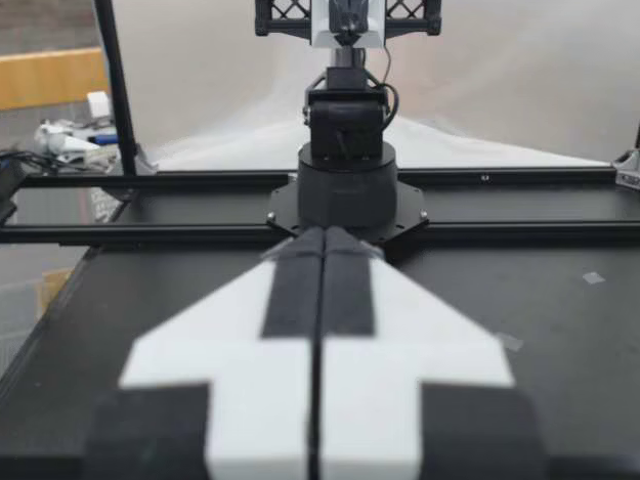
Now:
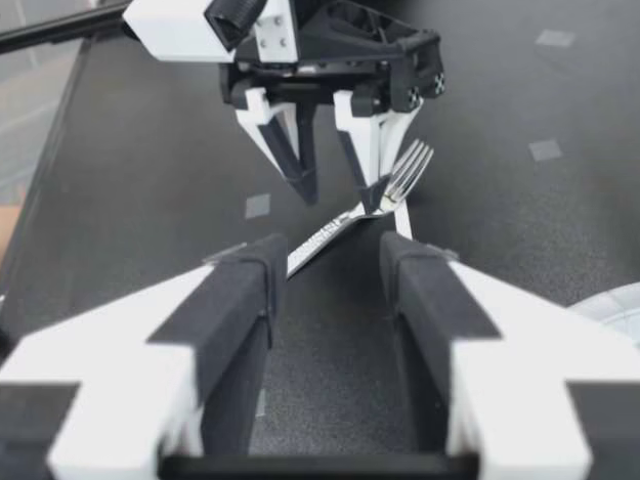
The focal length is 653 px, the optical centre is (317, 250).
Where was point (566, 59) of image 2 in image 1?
[515, 360]
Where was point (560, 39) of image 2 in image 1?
[511, 341]
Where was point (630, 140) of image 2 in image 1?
[565, 445]
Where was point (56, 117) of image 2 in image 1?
[48, 313]
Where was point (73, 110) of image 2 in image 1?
[65, 310]
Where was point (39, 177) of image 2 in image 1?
[17, 367]
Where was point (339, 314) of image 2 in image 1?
out of view
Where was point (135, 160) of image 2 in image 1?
[114, 370]
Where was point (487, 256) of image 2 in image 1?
out of view
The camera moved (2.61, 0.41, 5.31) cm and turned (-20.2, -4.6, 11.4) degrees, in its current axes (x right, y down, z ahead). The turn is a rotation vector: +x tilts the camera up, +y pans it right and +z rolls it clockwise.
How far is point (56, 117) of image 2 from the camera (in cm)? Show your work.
In image 1: (48, 313)
Lens distortion: small
Without the rotation = (48, 313) rotated by (20.2, 4.6, -11.4) degrees = (99, 129)
Disparity in x = 99 - 56 = 43 px
Pixels from centre = 99 - 317 = -218 px
Depth = (focal length * move right - pixels from centre * move ahead) / disparity = (653 * 2.61 - (-218) * 5.31) / 43 = (1704.33 - (-1157.58)) / 43 = 2861.91 / 43 = 66.6 cm
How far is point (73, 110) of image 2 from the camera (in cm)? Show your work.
In image 1: (65, 310)
Lens distortion: small
Without the rotation = (65, 310) rotated by (20.2, 4.6, -11.4) degrees = (114, 123)
Disparity in x = 114 - 73 = 41 px
Pixels from centre = 114 - 317 = -203 px
Depth = (focal length * move right - pixels from centre * move ahead) / disparity = (653 * 2.61 - (-203) * 5.31) / 41 = (1704.33 - (-1077.93)) / 41 = 2782.26 / 41 = 67.9 cm
